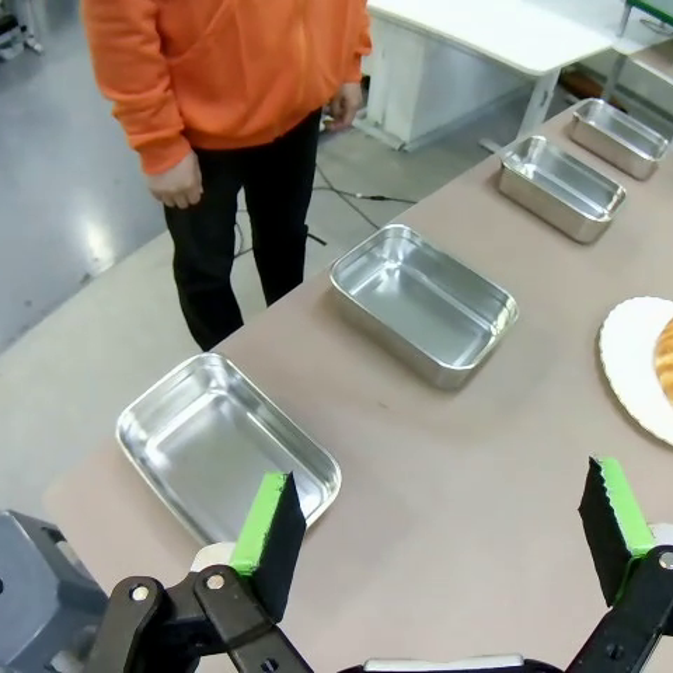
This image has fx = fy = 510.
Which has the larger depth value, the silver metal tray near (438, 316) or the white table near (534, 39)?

white table

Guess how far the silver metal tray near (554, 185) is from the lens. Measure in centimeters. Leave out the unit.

74.8

